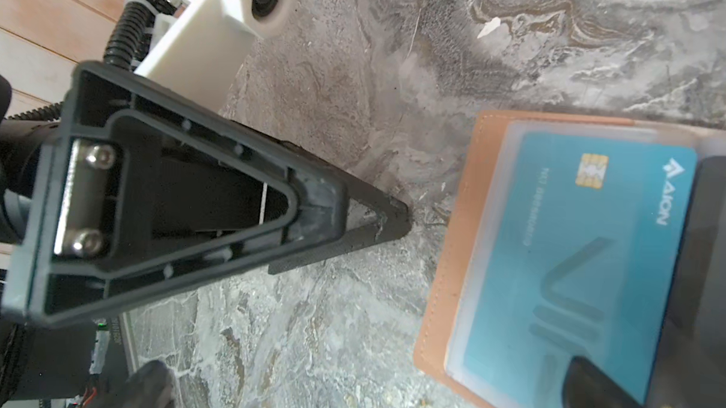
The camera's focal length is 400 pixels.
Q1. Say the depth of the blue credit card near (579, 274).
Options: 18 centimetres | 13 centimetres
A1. 13 centimetres

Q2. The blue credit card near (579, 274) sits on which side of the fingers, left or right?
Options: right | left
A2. right

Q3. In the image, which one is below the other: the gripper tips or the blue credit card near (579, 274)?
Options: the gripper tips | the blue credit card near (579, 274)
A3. the gripper tips

